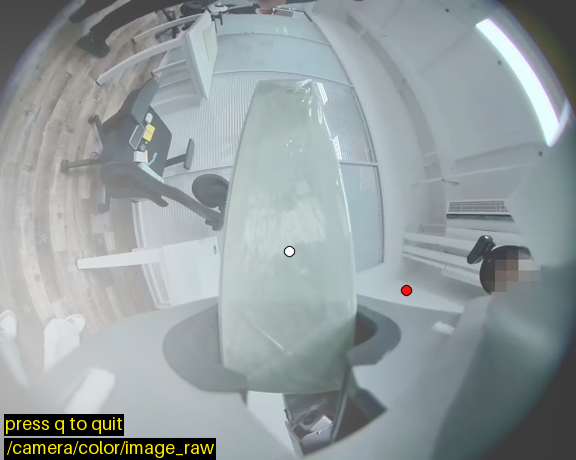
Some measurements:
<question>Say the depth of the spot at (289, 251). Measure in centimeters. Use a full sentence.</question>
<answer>The range from the camera to the spot at (289, 251) is 6.0 centimetres.</answer>
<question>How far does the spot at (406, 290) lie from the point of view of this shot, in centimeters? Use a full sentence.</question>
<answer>From where the picture was taken, the spot at (406, 290) is about 113.2 centimetres away.</answer>
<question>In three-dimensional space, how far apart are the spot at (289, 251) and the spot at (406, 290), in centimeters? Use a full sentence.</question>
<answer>The segment joining the spot at (289, 251) and the spot at (406, 290) has a length of 183.4 centimetres.</answer>
